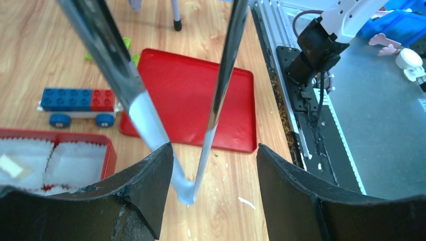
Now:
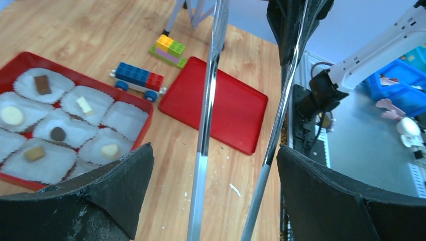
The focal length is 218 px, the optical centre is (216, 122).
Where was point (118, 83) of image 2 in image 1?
[53, 118]
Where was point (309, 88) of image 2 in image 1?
[296, 47]
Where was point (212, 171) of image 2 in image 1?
[213, 191]
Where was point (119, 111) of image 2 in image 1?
[68, 155]
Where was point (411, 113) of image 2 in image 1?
[407, 41]
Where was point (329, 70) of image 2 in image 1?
[321, 18]
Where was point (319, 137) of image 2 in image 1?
[323, 102]
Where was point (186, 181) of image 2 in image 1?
[184, 215]
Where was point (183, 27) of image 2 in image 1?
[122, 13]
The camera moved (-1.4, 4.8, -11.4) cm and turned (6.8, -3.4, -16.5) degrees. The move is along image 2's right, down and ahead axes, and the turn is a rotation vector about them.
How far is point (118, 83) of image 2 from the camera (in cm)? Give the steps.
In image 1: (53, 118)
Lens distortion: small
With the camera's turn undone = (53, 118) rotated by (-6.8, 3.4, 16.5) degrees = (77, 101)
Shift in x = 77 - 118 = -41 px
Pixels from centre = 77 - 216 = -139 px
Depth = (focal length * move right - pixels from centre * move ahead) / shift = (218 * (-1.4) - (-139) * (-11.4)) / (-41) = (-305.2 - 1584.6) / (-41) = -1889.8 / (-41) = 46.1 cm
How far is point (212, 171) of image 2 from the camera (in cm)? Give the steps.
In image 1: (213, 191)
Lens distortion: small
With the camera's turn undone = (213, 191) rotated by (-6.8, 3.4, 16.5) degrees = (202, 218)
Shift in y = 218 - 171 = 47 px
Pixels from centre = 218 - 122 = 96 px
Depth = (focal length * move down - pixels from centre * move ahead) / shift = (218 * 4.8 - 96 * (-11.4)) / 47 = (1046.4 - (-1094.4)) / 47 = 2140.8 / 47 = 45.5 cm
